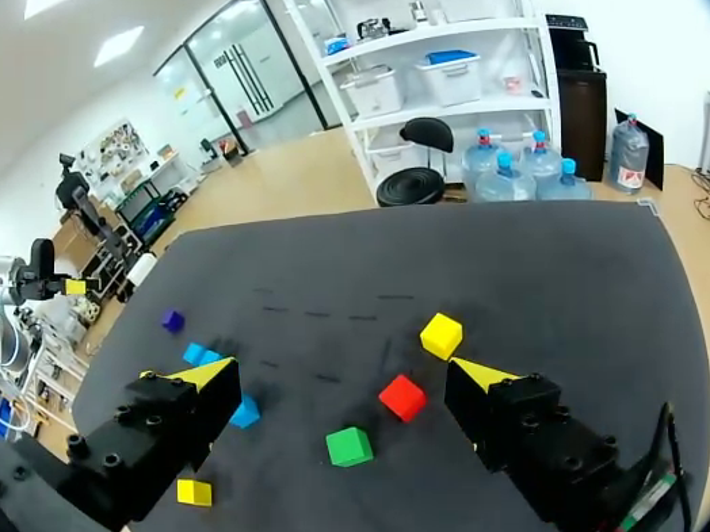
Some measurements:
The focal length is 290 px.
Taking 0.46 m as the threshold, is the spot at (310, 394) beyond it from the camera? Answer in JSON.
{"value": false}

Please compare the spot at (285, 160) and the spot at (500, 360) and say which is nearer to the camera. Answer in JSON.
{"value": "spot at (500, 360)"}

Find the distance between the spot at (222, 149) and the camera. Measure in meters. Answer in JSON.
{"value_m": 3.90}

